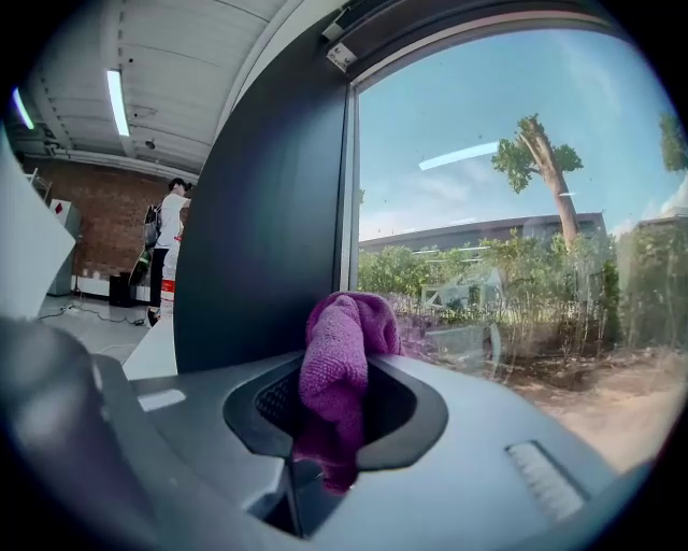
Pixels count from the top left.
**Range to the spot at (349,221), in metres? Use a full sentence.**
The picture puts the spot at (349,221) at a depth of 0.161m.

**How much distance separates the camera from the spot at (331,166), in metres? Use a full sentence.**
Seen from the camera, the spot at (331,166) lies at a depth of 0.150m.

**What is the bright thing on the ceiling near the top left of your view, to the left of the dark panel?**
A strip light

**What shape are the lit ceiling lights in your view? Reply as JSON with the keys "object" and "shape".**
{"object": "ceiling lights", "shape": "long and narrow"}

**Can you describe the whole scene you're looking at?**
I'm looking through a wide-angle lens at an indoor space beside a big window, with a crumpled purple cloth at my gripper in the foreground. On the left, a person stands in a room with a brick wall and bright strip lights on the ceiling. Through the glass on the right are green bushes, a tree with a thick trunk, a low building and blue sky.

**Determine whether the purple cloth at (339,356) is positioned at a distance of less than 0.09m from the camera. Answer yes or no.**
yes

